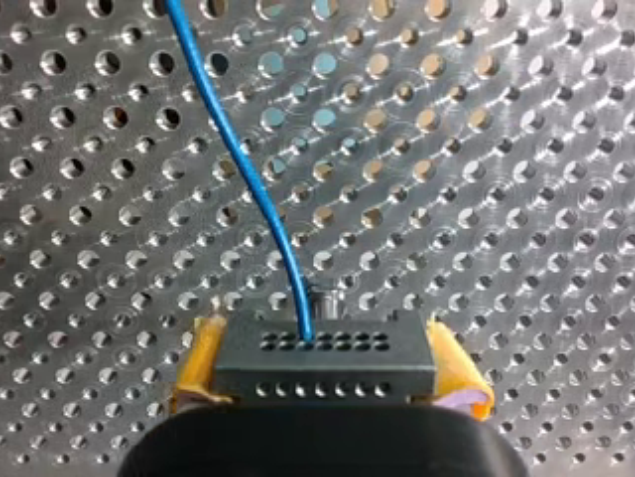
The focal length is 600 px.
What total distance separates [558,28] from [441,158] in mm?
61

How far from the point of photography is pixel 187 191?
244mm

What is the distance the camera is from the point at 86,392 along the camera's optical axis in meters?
0.286

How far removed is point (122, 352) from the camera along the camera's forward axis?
27.4 cm

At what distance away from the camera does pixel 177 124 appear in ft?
0.784

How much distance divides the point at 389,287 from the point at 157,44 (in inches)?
5.34

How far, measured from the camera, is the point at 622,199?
0.811ft

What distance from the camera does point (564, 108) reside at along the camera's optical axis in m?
0.232

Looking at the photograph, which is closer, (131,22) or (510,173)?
(131,22)

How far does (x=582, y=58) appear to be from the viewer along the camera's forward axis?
0.225 m

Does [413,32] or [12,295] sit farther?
[12,295]

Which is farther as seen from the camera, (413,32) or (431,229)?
(431,229)

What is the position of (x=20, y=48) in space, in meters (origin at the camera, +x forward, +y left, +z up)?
(0.221, 0.109, 0.069)

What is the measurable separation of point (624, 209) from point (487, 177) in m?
0.060

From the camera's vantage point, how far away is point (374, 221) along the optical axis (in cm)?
25.2

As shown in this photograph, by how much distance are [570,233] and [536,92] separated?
62 millimetres

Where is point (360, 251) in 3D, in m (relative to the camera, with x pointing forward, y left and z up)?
(0.255, -0.018, -0.006)

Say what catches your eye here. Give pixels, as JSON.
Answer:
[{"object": "connector", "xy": [324, 358]}, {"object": "blue cable", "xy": [243, 165]}]
